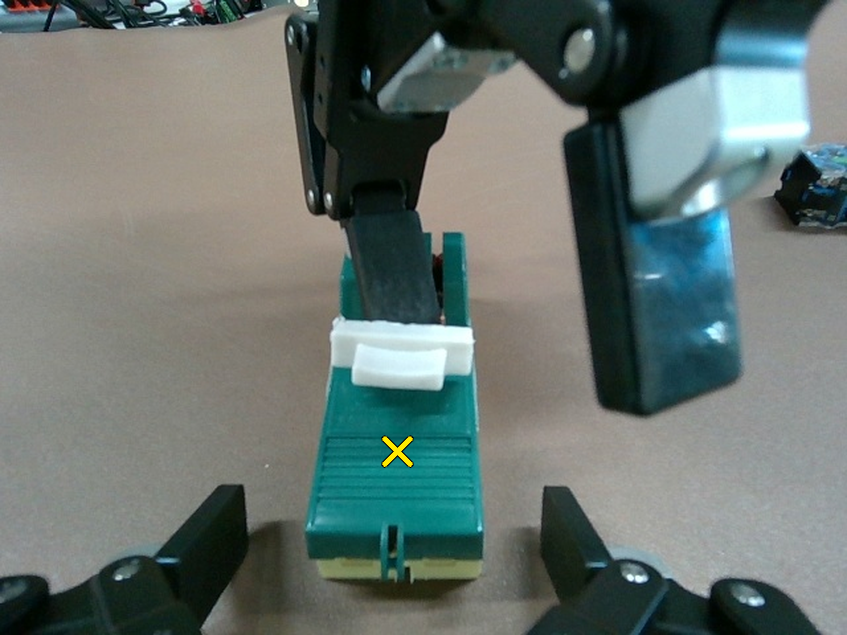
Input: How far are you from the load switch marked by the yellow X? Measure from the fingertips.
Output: 1.5 in
